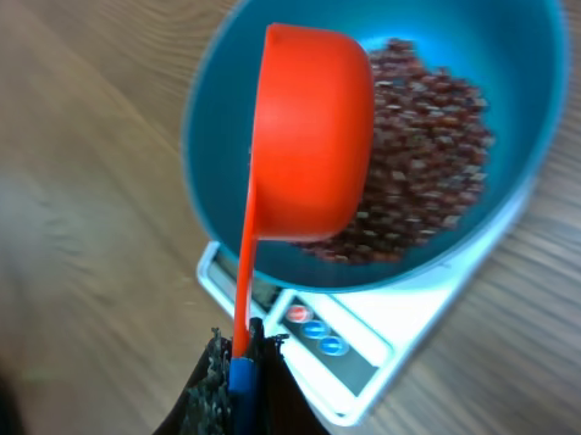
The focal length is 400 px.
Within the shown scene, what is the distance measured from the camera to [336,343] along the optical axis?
238 millimetres

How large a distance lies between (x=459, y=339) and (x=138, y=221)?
285mm

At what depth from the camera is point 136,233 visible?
0.368 metres

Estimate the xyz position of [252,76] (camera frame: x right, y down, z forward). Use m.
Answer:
(-0.023, -0.084, 0.233)

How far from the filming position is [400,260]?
0.195m

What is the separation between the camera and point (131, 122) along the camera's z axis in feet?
1.324

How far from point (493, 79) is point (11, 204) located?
1.850 ft

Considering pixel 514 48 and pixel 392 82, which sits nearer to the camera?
pixel 514 48

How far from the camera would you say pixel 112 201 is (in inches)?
15.49

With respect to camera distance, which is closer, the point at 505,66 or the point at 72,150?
the point at 505,66

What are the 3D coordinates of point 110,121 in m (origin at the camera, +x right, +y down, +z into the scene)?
(-0.200, -0.107, 0.421)

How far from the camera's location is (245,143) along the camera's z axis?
0.237 meters

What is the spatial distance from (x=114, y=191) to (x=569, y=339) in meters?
0.381

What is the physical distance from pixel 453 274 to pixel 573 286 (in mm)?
56

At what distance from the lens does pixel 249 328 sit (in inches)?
3.43

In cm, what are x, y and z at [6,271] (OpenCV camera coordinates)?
(-36.4, 6.9, 47.5)

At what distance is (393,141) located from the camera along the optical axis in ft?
0.689

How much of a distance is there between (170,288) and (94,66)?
30.6 cm

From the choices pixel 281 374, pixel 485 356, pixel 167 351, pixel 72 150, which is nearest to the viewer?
pixel 281 374

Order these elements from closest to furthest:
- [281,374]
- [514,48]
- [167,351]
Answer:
[281,374] < [514,48] < [167,351]

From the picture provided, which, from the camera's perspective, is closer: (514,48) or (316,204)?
(316,204)

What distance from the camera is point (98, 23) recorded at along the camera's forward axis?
18.62 inches

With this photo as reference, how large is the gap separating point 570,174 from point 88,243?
40.6 centimetres
